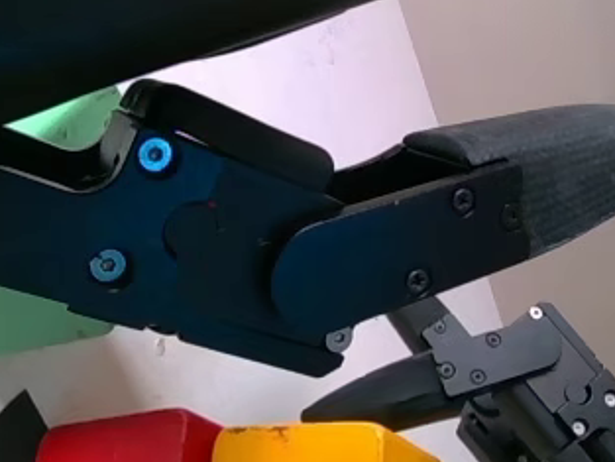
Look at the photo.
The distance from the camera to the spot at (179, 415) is 8 in.
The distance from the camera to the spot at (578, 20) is 25 in.
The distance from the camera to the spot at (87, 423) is 8 in.
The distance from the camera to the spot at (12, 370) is 8 in.
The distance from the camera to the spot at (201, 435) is 8 in.
